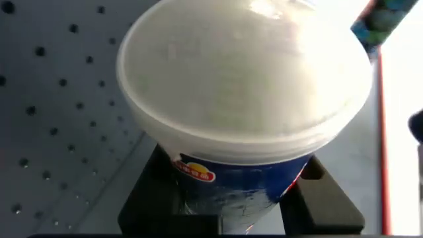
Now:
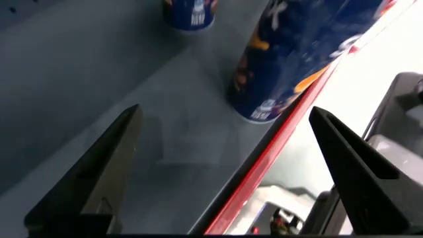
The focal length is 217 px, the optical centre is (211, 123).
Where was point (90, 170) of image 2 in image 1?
on the gripper
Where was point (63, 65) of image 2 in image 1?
out of view
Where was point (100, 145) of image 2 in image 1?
on the gripper
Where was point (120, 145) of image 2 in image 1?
on the gripper
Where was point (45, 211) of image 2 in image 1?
on the gripper
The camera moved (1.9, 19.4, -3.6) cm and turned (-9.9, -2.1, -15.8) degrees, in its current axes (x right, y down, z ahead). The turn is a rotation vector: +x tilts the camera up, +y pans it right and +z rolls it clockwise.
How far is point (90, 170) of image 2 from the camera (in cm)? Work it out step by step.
In image 1: it moves with the camera, so can't triangulate
Depth by eye ~ 8.1 cm
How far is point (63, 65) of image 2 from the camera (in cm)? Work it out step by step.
In image 1: out of view, so can't triangulate
Depth by eye ~ 21.9 cm
